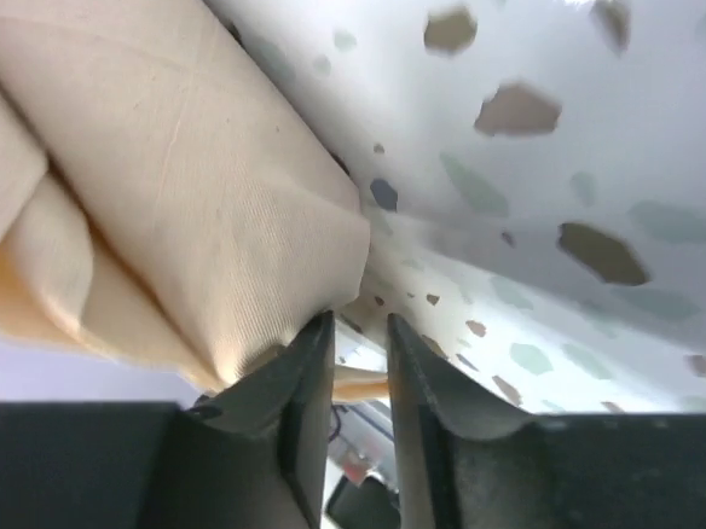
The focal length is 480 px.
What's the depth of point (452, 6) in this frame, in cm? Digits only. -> 9
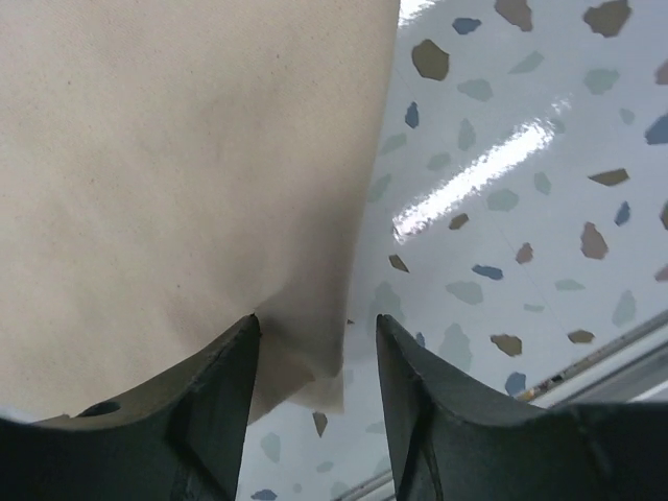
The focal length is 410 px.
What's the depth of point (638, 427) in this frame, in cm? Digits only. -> 3
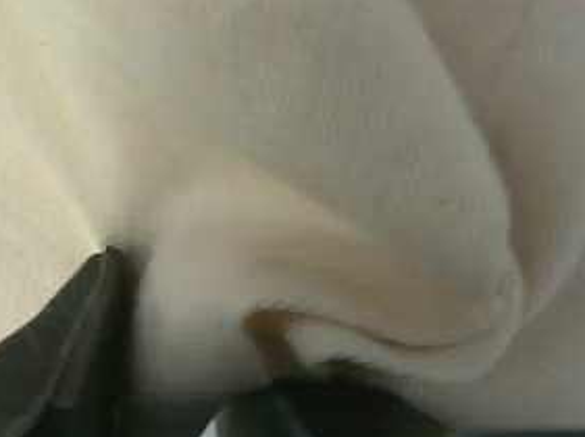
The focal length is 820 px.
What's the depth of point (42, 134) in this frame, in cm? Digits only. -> 15
